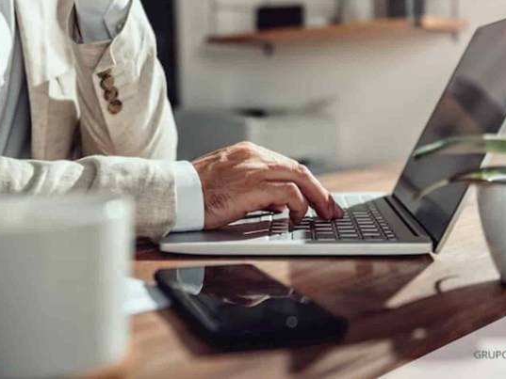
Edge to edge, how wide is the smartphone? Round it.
6 centimeters
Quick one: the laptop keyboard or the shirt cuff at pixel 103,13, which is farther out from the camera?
the shirt cuff
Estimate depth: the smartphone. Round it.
82 centimeters
